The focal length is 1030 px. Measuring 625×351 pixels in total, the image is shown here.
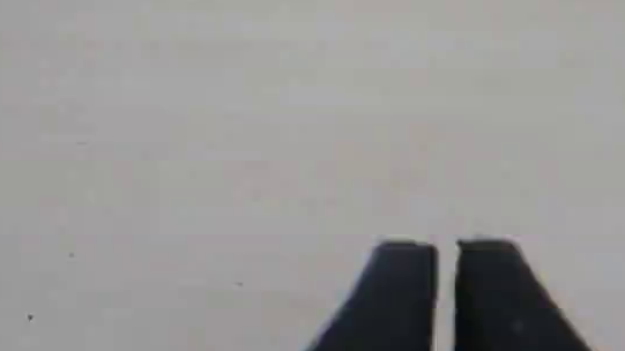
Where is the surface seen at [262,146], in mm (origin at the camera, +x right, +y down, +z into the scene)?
(-20, -12, 425)

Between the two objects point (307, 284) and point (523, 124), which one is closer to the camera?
point (307, 284)

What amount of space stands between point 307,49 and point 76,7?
4.56 inches

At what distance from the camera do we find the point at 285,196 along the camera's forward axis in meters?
0.400

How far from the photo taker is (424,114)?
0.442 metres

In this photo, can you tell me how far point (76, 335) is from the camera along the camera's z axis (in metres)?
0.347

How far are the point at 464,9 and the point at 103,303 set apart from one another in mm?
247

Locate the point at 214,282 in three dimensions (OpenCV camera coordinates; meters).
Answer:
(-0.033, 0.036, 0.365)

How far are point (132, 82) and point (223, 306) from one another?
14.2cm

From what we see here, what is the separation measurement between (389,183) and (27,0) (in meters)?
0.217

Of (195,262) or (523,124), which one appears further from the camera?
(523,124)

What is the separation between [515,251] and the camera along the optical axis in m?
0.377

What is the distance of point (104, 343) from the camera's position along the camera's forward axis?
1.129 ft

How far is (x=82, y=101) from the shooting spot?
44.8 cm

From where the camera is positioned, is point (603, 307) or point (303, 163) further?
point (303, 163)

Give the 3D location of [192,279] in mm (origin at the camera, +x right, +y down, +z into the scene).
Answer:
(-41, 35, 366)

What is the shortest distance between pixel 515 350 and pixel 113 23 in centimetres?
43.3

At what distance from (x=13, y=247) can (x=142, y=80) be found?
109 millimetres

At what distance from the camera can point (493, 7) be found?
51.6cm

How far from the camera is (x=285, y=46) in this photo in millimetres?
484

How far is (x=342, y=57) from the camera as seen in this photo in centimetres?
47.8
